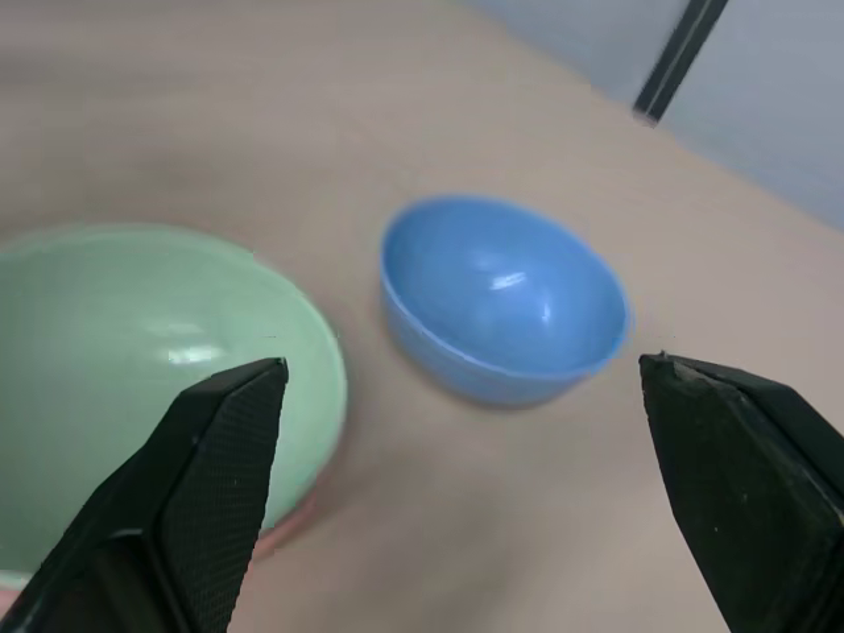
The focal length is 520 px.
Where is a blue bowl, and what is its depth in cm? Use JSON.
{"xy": [508, 297], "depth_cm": 32.0}
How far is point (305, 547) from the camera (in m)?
0.195
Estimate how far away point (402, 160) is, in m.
0.425
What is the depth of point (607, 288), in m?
0.302
